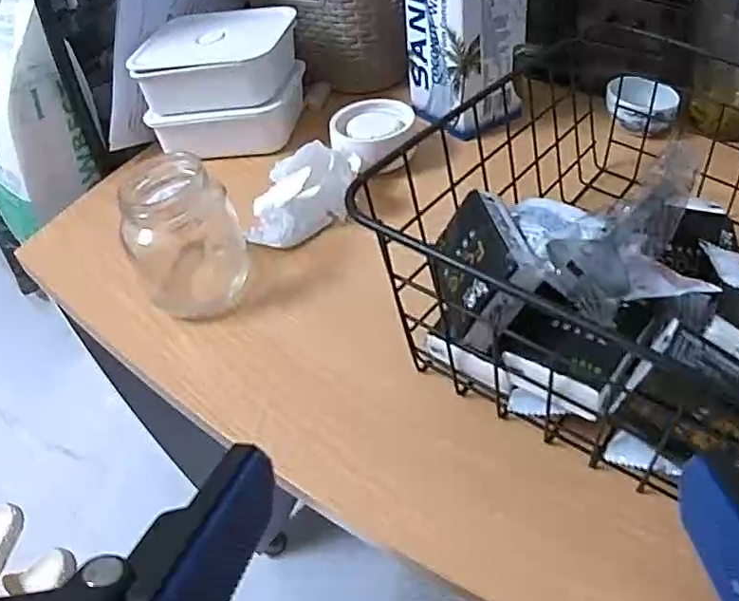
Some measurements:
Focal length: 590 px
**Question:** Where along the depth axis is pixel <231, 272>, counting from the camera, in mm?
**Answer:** 340mm

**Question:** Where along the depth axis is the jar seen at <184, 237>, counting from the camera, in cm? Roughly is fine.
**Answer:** 31cm

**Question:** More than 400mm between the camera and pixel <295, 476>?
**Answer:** no

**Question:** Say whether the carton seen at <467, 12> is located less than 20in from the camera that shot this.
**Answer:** yes

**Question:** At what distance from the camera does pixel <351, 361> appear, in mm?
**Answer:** 323mm

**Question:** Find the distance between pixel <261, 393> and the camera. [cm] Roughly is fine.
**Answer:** 31cm

